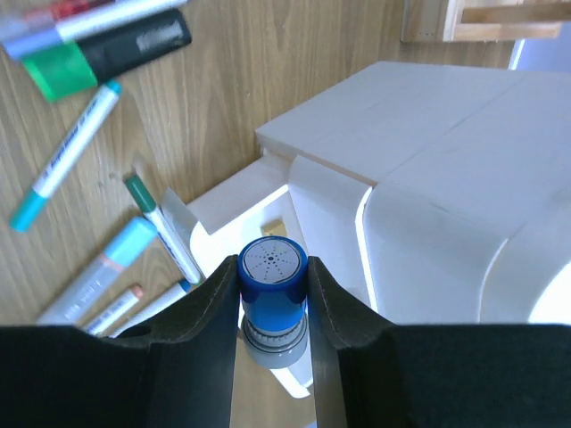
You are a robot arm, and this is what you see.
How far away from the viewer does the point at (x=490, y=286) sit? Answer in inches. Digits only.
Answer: 5.9
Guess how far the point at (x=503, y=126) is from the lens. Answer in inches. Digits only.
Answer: 8.3
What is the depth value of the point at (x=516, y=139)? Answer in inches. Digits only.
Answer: 7.8
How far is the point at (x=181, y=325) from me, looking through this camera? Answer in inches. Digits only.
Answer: 3.0
